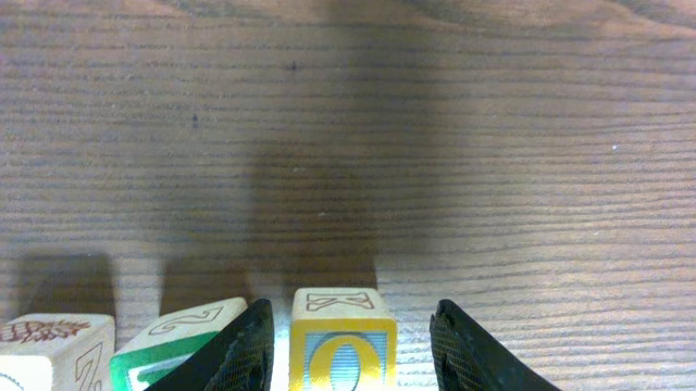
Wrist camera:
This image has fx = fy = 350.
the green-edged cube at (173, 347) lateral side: left
